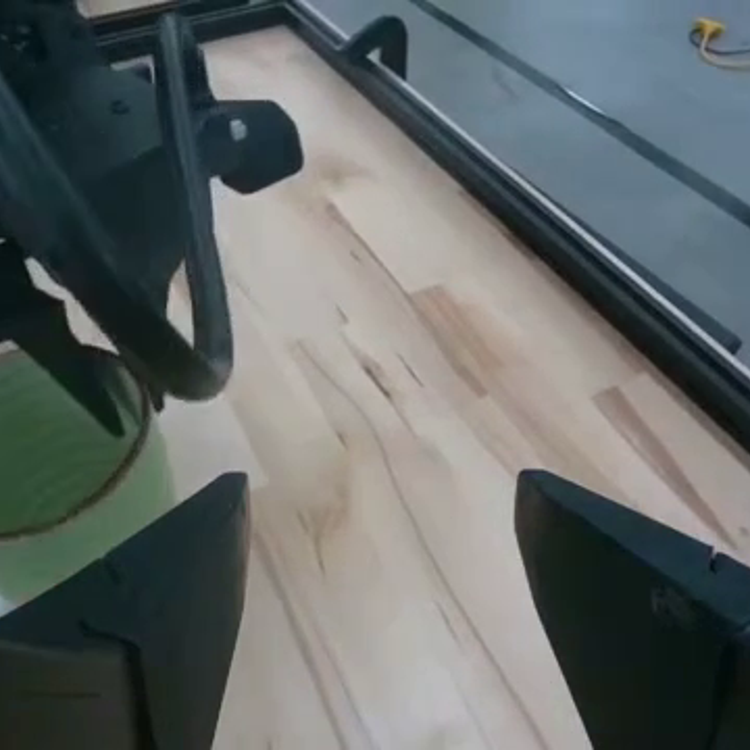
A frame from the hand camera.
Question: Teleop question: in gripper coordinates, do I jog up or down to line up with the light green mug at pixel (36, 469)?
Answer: down

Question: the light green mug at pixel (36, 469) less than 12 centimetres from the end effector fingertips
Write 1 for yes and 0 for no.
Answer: 0

